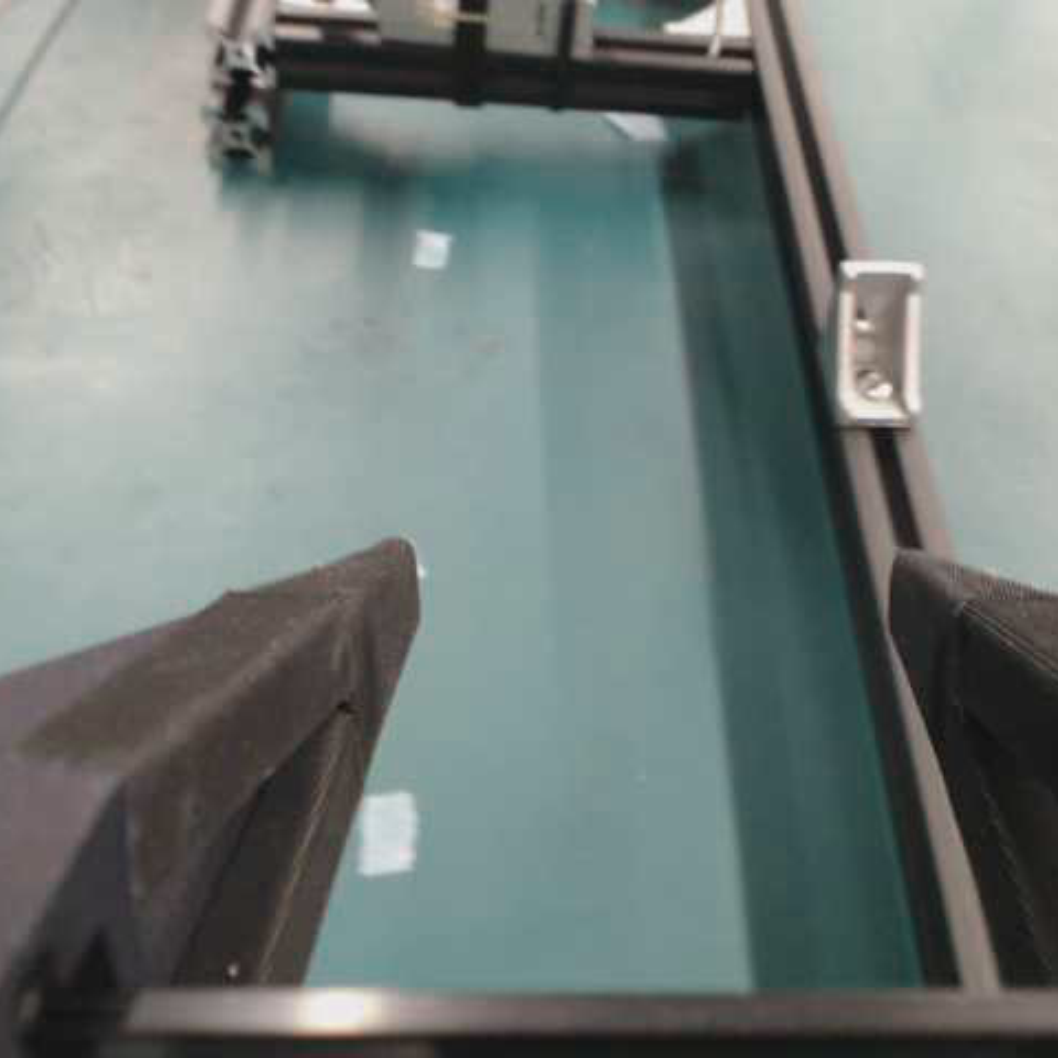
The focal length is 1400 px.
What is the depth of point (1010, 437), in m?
0.39
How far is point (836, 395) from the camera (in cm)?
32.9
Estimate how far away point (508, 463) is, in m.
0.36
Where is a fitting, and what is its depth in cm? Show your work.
Position in the image: (878, 342)
Edge pixels: (874, 428), (879, 261)
Apparent size = √((879 - 874)² + (428 - 261)²) = 167 px
Physical size ≈ 3.9 cm
Distance = focal length · physical size / apparent size = 1400 · 3.9 / 167 = 32.7 cm
